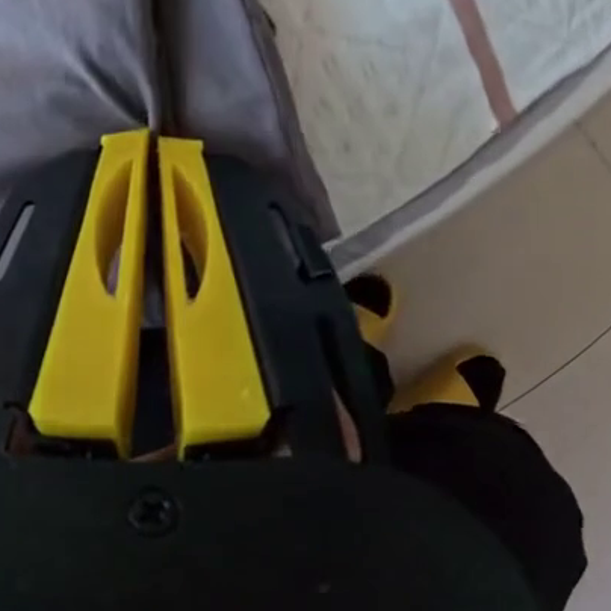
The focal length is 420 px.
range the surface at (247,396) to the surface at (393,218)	17.4 centimetres
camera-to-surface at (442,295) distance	69.0 centimetres
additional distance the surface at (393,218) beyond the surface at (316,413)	15.3 centimetres
